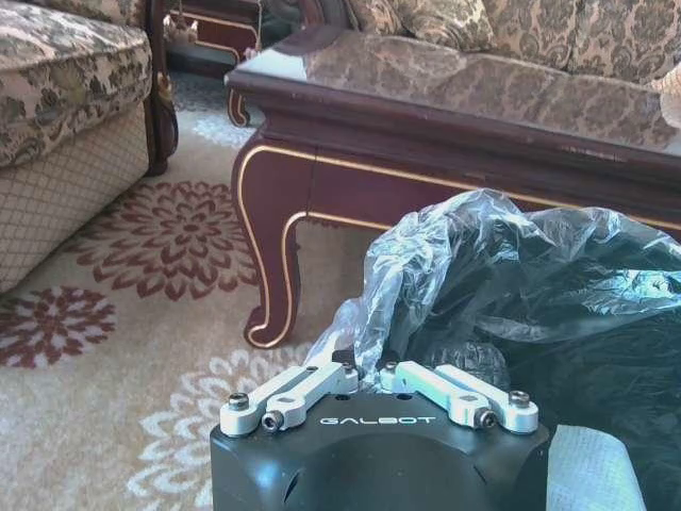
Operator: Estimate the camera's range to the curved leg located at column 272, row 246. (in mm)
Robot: 686
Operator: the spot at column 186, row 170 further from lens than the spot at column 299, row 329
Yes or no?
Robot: yes
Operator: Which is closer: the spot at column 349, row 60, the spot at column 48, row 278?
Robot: spot at column 349, row 60
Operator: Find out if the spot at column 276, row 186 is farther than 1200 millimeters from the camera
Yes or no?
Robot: no
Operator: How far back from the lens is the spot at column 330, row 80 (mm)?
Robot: 554
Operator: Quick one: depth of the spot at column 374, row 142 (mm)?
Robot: 574
